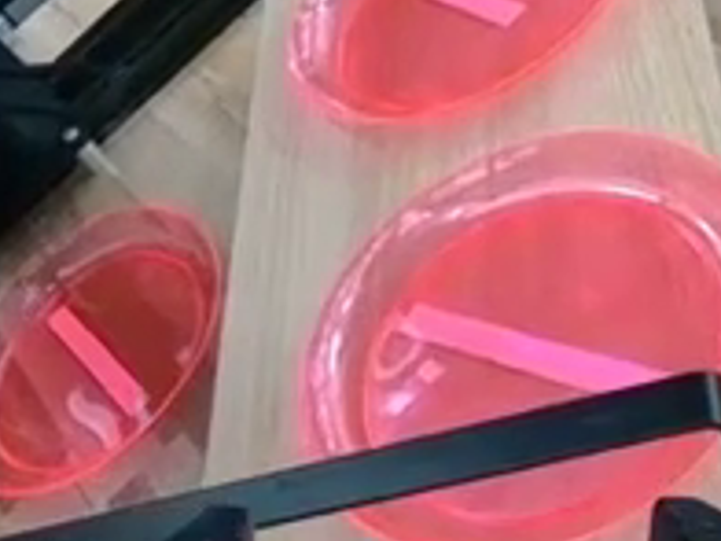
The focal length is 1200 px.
Is the point at x=248, y=263 nearer than 20 cm to the camera or not?
Answer: no
Let me know the depth of the point at x=171, y=414. Answer in centimetres. Tell me briefly.
Answer: Roughly 51.4 cm from the viewpoint.
Compute the depth of the point at x=182, y=156 in camera coordinates. Answer in centimetres. Tell me briefly.
Answer: 62.8 cm from the camera.
Let me check the distance from the point at x=560, y=491 to the point at x=638, y=329. Answer in centimetres. Tell me briefly.
Answer: It comes to 5.9 cm.
Compare the depth of the point at x=560, y=491 and the point at x=218, y=277. Which is farther? Tell me briefly.
Answer: That's the point at x=218, y=277.
What's the camera depth reading for the point at x=171, y=469? Answer in centimetres. Tell me briefly.
Answer: The depth is 49.4 cm.
Need depth of the point at x=638, y=329 from the camera. Answer in centimetres. Tell me briefly.
Answer: Roughly 36.8 cm from the viewpoint.
